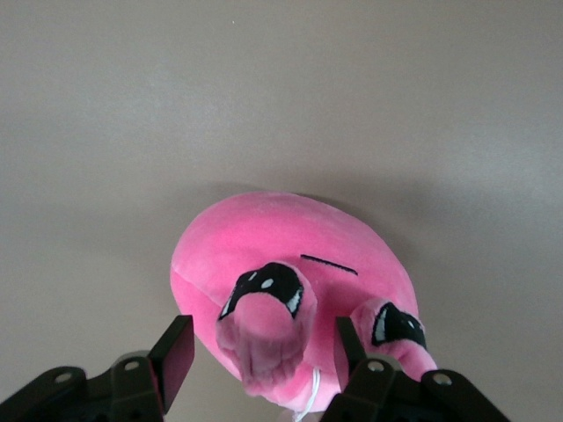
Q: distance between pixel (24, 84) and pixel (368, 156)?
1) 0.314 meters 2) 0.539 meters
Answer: 1
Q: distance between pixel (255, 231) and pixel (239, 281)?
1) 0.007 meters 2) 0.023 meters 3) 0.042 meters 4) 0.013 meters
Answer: 3
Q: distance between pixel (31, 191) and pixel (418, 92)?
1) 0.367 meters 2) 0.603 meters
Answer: 1
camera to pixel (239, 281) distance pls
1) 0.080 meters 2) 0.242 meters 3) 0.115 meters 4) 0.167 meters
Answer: 4
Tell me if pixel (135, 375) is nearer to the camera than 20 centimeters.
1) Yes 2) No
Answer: 1
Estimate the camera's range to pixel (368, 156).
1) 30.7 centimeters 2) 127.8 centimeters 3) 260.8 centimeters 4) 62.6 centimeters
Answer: 1
